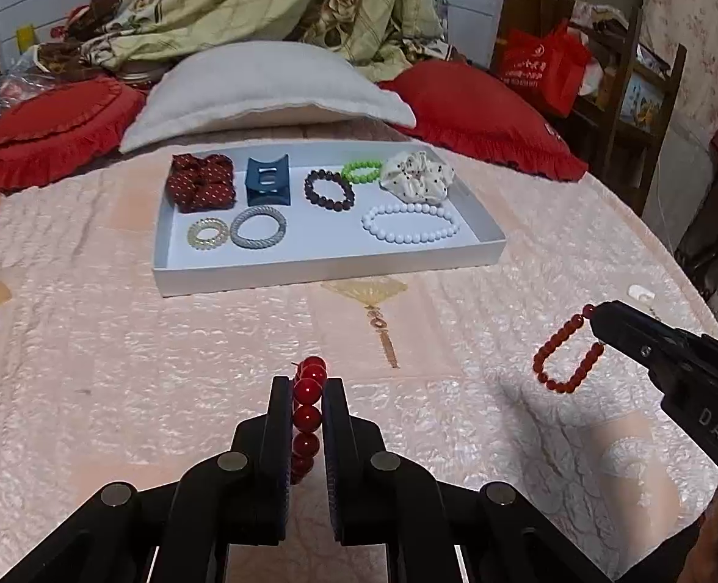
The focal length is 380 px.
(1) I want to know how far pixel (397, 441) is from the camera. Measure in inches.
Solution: 9.5 in
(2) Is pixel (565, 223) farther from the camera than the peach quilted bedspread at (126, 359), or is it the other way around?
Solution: pixel (565, 223)
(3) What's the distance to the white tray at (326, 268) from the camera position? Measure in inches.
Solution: 12.6 in
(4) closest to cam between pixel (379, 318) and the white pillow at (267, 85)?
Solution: pixel (379, 318)
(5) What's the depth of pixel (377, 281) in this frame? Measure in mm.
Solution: 342 mm
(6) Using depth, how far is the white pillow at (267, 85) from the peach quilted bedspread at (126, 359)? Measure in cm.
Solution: 40.9 cm
